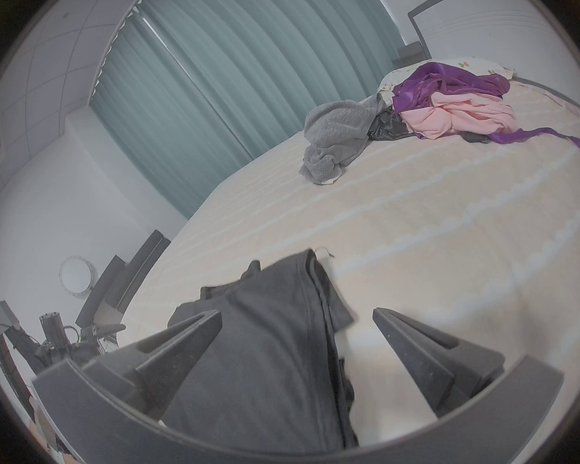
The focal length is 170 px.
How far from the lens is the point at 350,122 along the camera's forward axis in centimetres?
31.2

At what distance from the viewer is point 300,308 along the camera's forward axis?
0.155 m

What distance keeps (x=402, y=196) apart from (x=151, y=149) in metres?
2.602

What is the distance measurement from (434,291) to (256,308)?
0.574 ft

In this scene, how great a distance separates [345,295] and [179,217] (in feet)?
9.376

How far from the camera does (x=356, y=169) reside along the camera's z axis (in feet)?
0.961

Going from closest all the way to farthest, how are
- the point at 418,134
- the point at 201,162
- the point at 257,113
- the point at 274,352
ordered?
the point at 274,352
the point at 418,134
the point at 257,113
the point at 201,162

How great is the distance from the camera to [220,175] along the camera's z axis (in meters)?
1.780

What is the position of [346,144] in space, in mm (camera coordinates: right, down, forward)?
(120, -187, 319)

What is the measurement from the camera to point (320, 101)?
1.136m

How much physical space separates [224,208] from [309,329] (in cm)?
61.3

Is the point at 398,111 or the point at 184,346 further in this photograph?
the point at 398,111

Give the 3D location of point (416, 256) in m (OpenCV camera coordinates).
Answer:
(0.118, 0.023, 0.130)

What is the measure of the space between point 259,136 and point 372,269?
1.625m

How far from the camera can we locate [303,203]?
0.310 metres

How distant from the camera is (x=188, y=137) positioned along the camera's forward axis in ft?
4.856

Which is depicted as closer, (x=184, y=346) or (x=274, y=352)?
(x=184, y=346)

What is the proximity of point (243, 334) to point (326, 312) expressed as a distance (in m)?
0.095

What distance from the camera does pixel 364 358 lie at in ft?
0.334

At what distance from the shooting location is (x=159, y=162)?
1.727 meters

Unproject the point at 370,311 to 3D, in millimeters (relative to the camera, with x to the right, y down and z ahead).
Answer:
(68, 68, 125)

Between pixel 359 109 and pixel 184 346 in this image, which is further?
pixel 359 109

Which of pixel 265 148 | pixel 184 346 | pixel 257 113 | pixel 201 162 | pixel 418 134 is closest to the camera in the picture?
pixel 184 346
